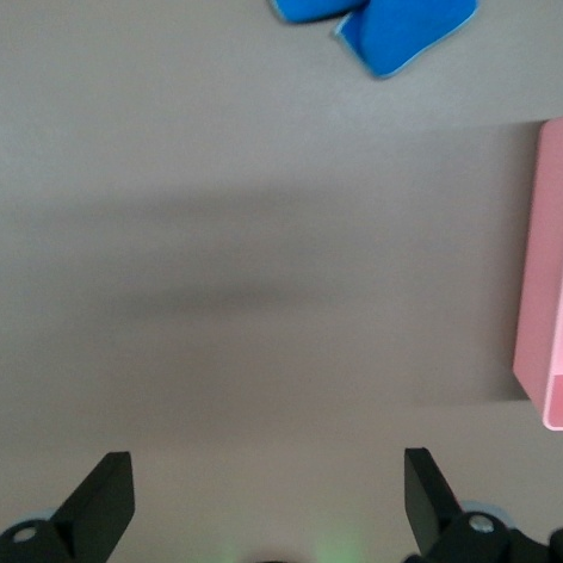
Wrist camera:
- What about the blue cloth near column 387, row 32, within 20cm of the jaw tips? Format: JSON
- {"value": false}
